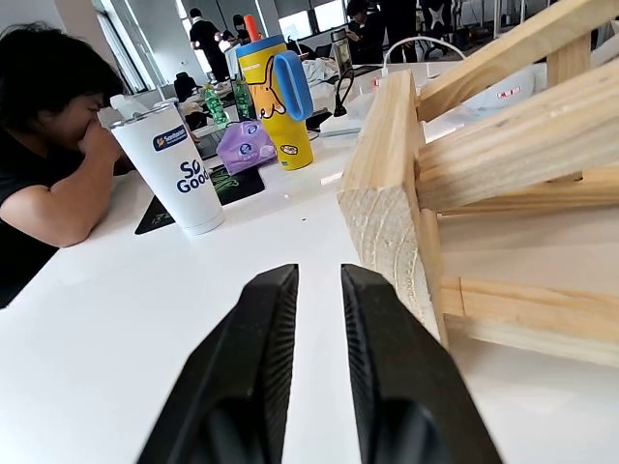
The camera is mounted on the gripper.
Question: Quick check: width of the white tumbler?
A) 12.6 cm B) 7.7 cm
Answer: B

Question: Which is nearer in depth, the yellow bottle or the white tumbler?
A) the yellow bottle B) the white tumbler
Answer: B

